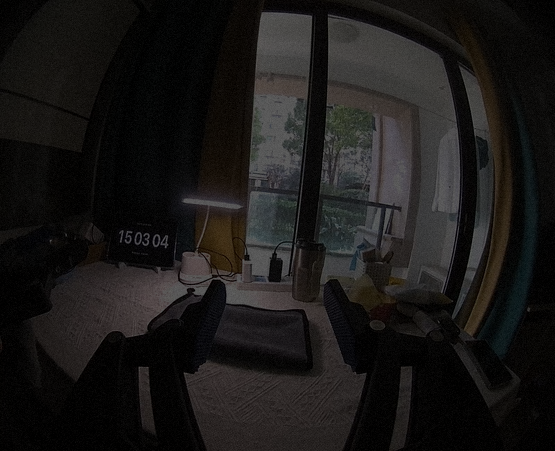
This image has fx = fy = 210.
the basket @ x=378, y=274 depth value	57 centimetres
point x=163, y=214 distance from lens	70 centimetres
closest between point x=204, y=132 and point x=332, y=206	point x=204, y=132
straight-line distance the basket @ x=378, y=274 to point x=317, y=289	20 centimetres
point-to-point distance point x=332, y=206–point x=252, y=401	244 centimetres
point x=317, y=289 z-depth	54 centimetres
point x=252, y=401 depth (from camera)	21 centimetres
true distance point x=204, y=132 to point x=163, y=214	32 centimetres
